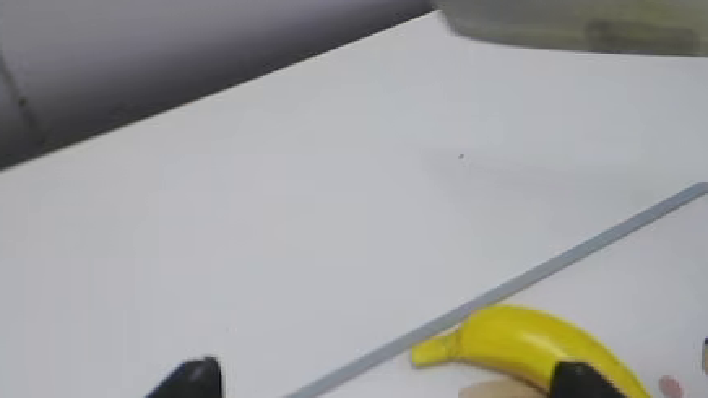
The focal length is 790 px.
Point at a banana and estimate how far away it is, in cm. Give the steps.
Location: (509, 338)
Edge pixels: (541, 387), (558, 318)
Size in the image = √((558 - 541)² + (387 - 318)²) = 71 px
Real size ≈ 3.4 cm
Depth = focal length × real size / size in the image = 790 × 3.4 / 71 = 37.8 cm
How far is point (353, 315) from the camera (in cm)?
39.7
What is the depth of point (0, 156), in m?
0.467
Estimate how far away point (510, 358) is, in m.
0.373
